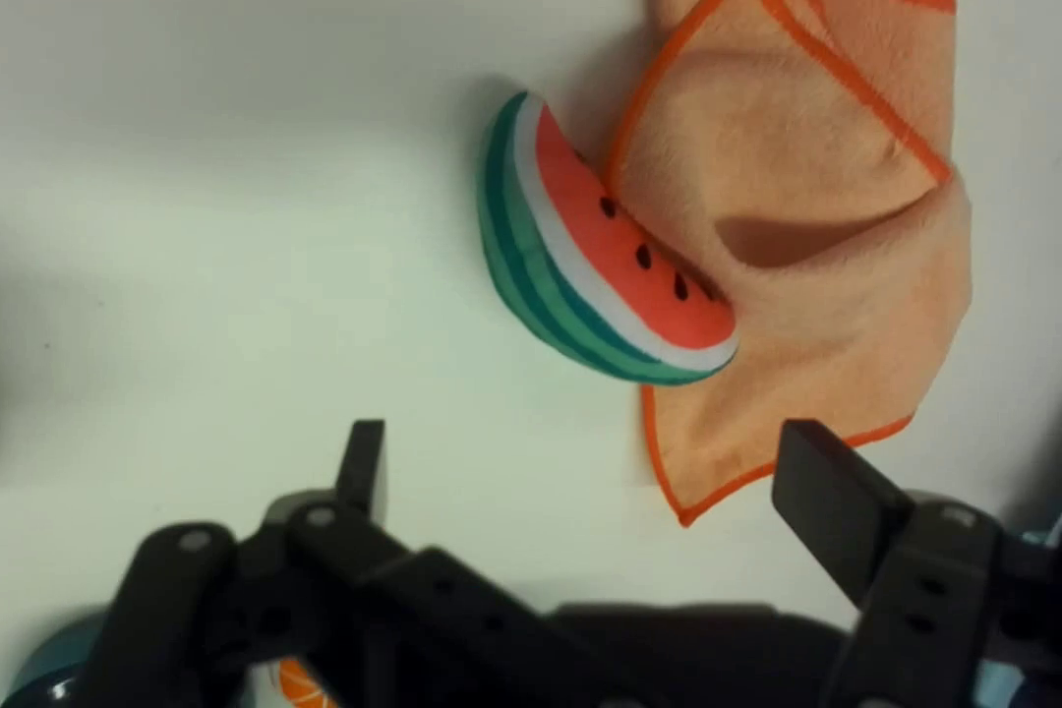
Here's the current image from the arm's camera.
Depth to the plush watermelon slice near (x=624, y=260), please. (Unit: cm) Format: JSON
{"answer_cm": 23.8}

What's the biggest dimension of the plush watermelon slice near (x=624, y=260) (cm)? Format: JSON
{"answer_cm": 10.6}

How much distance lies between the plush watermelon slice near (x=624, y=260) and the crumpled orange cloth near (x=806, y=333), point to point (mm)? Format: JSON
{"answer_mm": 99}

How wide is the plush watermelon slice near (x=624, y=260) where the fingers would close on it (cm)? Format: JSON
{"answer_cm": 5.2}

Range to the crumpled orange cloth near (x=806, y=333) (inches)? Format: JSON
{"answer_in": 11.2}

